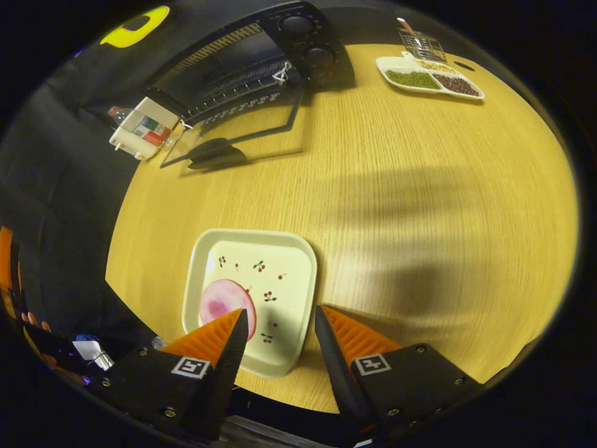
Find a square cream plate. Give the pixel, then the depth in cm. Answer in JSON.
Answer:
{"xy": [277, 280], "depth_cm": 16.9}

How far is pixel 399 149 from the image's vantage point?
16.1 cm

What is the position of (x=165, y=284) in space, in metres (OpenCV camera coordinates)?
(-0.194, 0.101, 0.234)

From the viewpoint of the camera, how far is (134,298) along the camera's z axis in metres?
0.265

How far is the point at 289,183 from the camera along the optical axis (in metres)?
0.198

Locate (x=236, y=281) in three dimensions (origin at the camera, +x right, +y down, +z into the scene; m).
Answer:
(-0.061, 0.065, 0.183)

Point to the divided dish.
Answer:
(429, 78)

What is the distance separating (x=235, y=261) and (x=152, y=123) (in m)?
0.484

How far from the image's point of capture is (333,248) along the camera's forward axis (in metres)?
0.158

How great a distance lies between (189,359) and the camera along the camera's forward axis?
5.9 centimetres

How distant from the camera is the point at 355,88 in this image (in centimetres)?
21.0

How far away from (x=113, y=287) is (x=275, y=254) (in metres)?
0.514

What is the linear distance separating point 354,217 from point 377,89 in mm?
209

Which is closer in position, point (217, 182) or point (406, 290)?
point (406, 290)

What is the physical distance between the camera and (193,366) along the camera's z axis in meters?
0.055

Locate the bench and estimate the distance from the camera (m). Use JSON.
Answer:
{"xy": [407, 205], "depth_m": 0.145}

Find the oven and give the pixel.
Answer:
(252, 56)

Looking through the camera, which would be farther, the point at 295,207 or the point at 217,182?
the point at 217,182

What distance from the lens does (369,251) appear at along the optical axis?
146mm

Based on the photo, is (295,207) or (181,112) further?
(181,112)

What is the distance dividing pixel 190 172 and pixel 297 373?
353mm
